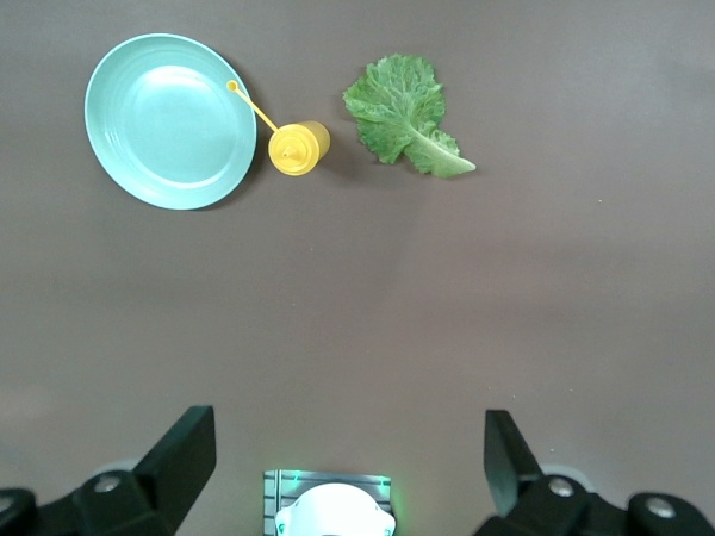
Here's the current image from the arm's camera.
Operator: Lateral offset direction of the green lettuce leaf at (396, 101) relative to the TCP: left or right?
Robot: right
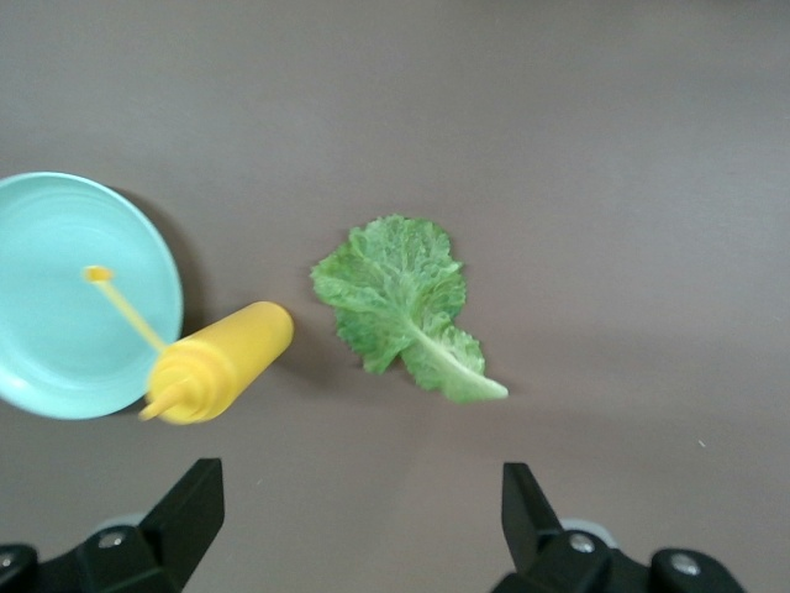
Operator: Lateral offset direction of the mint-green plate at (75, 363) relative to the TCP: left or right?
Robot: left
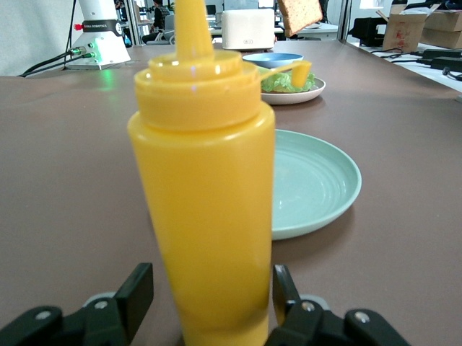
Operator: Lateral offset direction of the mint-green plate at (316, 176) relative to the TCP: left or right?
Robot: right
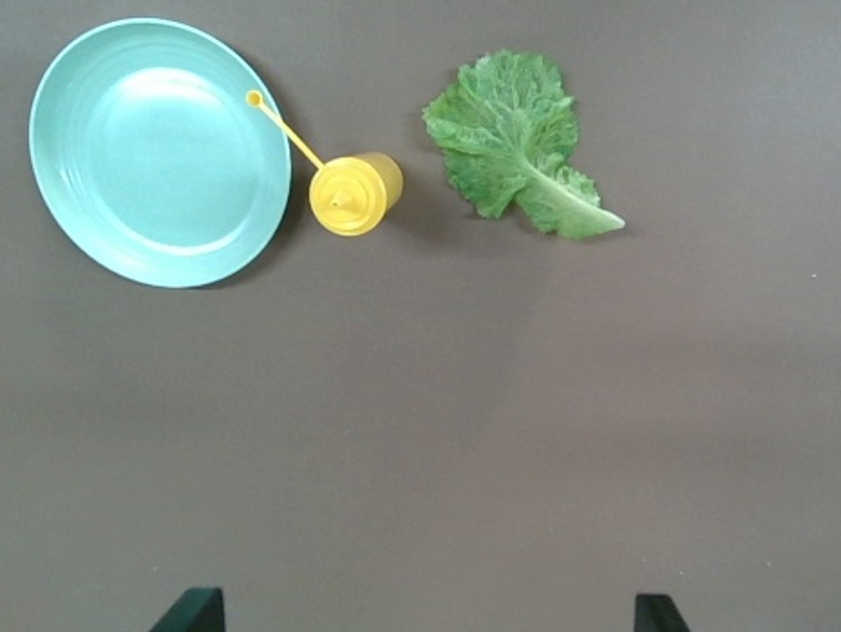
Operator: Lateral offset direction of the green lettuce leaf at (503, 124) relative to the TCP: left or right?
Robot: right
